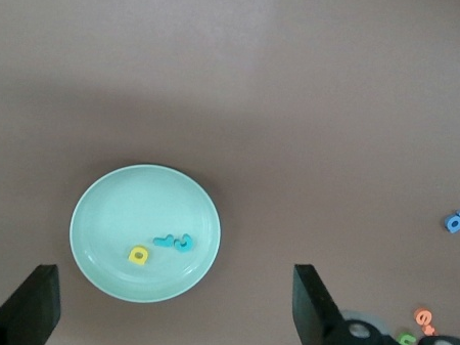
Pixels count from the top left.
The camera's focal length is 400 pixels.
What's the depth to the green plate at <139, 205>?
Around 54.1 cm
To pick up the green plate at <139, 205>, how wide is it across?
Around 19.9 cm
